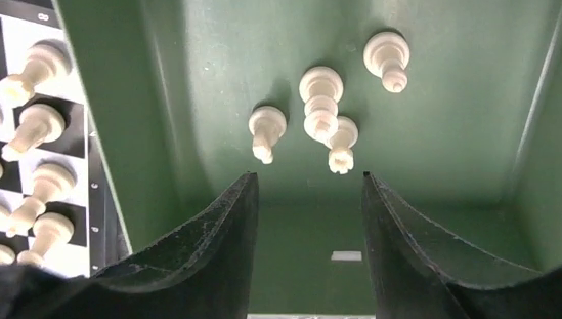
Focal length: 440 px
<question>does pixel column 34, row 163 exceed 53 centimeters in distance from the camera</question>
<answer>no</answer>
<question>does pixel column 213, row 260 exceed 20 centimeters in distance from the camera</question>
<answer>no</answer>
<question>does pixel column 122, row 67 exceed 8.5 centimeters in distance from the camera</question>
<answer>yes</answer>
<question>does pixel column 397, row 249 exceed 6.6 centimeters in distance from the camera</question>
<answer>yes</answer>
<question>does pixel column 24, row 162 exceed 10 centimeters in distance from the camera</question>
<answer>yes</answer>
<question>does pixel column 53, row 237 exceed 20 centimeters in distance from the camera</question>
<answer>yes</answer>
